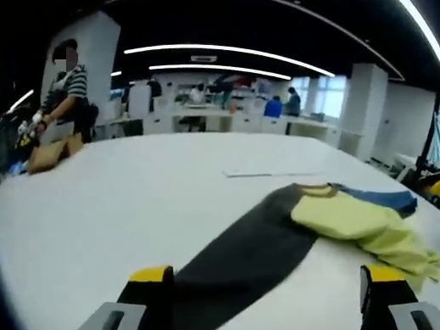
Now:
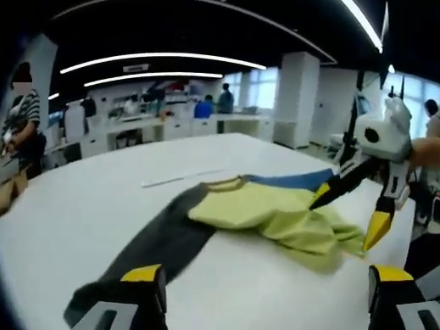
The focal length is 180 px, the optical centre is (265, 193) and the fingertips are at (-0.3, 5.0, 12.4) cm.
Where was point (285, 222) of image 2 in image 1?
[390, 239]
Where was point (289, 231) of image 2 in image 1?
[391, 248]
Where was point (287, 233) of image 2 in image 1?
[390, 250]
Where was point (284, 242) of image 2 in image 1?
[383, 258]
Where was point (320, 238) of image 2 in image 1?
[417, 259]
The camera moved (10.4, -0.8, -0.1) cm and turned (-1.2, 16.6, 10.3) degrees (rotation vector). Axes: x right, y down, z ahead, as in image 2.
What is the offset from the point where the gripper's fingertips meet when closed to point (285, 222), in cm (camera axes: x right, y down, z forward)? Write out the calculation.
In image 1: (390, 239)
Lens distortion: too large to triangulate
Depth ≈ 29.3 cm
Right of the camera = (x - centre x) · depth / focal length = (285 - 265) · 29.3 / 180 = 3.3 cm
Down from the camera = (y - centre y) · depth / focal length = (222 - 193) · 29.3 / 180 = 4.7 cm
Offset = (right, down, depth) - fingertips = (3.3, 4.7, 29.3) - (-0.3, 5.0, 12.4) = (3.6, -0.3, 16.9) cm
Would the fingertips close on that exact spot? no
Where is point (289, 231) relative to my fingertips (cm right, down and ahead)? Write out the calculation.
In image 1: (391, 248)
Lens distortion: too large to triangulate
Depth ≈ 28.4 cm
Right of the camera = (x - centre x) · depth / focal length = (289 - 265) · 28.4 / 180 = 3.8 cm
Down from the camera = (y - centre y) · depth / focal length = (231 - 193) · 28.4 / 180 = 6.0 cm
Offset = (right, down, depth) - fingertips = (3.8, 6.0, 28.4) - (-0.3, 5.0, 12.4) = (4.1, 1.0, 16.0) cm
Would the fingertips close on that exact spot? no
